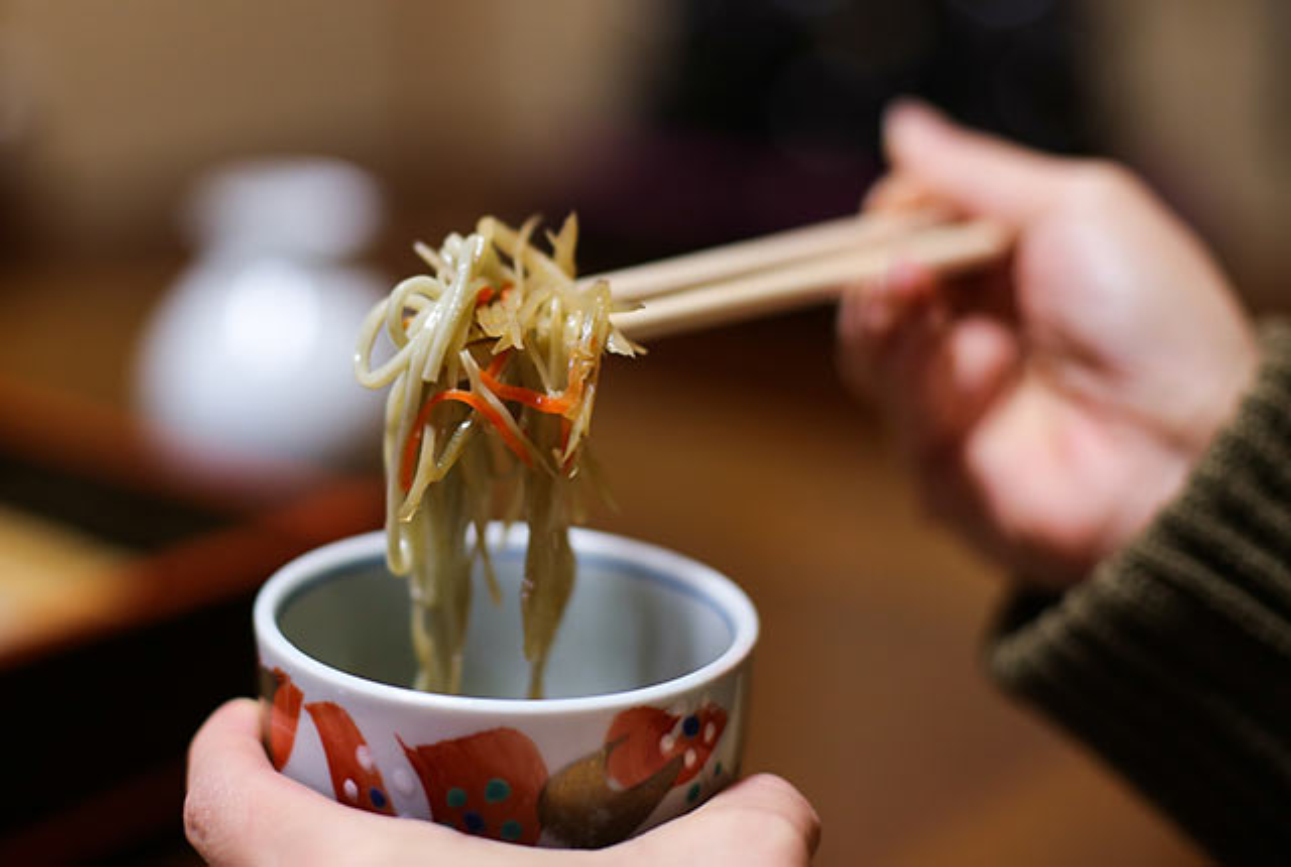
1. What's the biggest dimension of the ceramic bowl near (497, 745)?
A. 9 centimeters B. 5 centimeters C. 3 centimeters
A
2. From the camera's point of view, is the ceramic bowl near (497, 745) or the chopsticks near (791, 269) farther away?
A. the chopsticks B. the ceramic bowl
A
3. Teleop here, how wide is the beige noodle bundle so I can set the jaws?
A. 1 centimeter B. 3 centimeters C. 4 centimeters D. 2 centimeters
C
